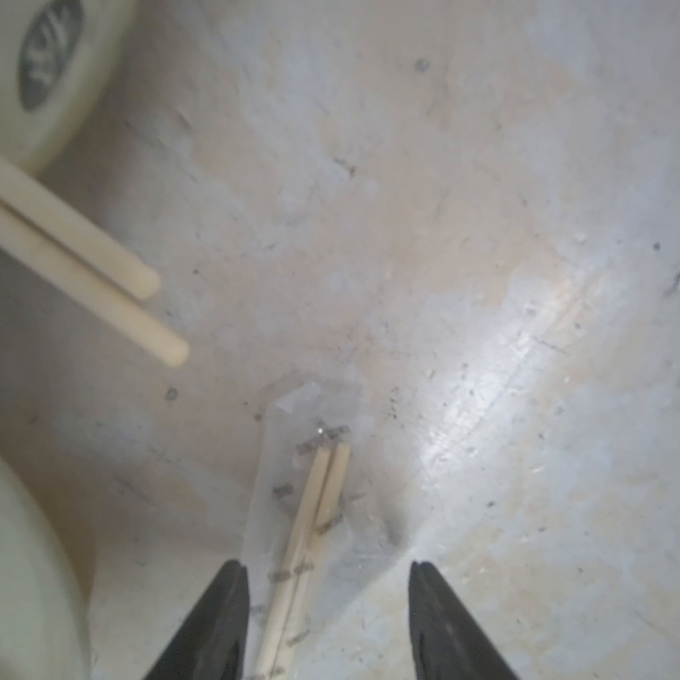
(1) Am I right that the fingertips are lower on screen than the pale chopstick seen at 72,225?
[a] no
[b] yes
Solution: b
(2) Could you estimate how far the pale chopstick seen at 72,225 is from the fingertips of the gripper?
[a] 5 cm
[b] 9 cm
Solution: b
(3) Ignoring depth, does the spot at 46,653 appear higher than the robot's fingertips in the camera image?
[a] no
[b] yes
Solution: a
